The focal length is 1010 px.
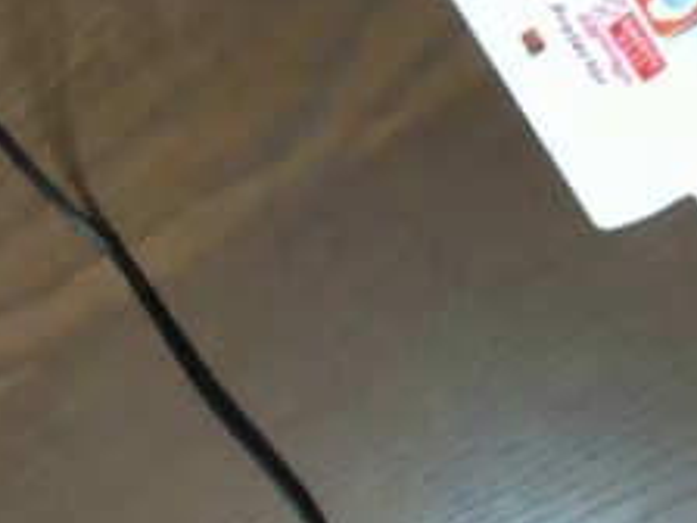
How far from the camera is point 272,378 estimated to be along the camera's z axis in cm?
35.2

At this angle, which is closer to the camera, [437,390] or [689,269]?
[689,269]

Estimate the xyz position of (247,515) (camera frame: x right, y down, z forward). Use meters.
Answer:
(-0.036, 0.091, 0.360)

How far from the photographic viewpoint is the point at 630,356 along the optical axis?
31.7 cm

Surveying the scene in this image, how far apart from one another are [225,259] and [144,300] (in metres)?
0.03

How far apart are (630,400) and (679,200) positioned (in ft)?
0.21

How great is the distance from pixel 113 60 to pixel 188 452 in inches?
5.47

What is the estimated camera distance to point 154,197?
358 millimetres

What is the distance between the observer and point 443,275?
33.1 cm

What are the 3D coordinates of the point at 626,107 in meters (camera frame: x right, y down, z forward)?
(0.079, -0.043, 0.287)

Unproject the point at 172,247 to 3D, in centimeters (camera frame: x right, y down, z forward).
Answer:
(-6.1, -0.4, 35.8)

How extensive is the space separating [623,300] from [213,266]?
139 mm

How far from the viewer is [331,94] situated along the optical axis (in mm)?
337

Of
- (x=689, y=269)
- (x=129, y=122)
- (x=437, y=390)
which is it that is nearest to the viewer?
(x=689, y=269)

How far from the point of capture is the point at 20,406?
38.1 cm

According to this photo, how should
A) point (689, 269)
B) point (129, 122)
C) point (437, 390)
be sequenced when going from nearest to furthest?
point (689, 269)
point (437, 390)
point (129, 122)

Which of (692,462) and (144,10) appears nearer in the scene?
(692,462)

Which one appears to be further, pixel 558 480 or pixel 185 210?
pixel 185 210

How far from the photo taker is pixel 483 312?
0.33 m

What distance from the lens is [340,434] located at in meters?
0.35

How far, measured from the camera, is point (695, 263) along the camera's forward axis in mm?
309

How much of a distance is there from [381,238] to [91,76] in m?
0.12

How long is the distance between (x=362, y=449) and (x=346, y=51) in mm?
133
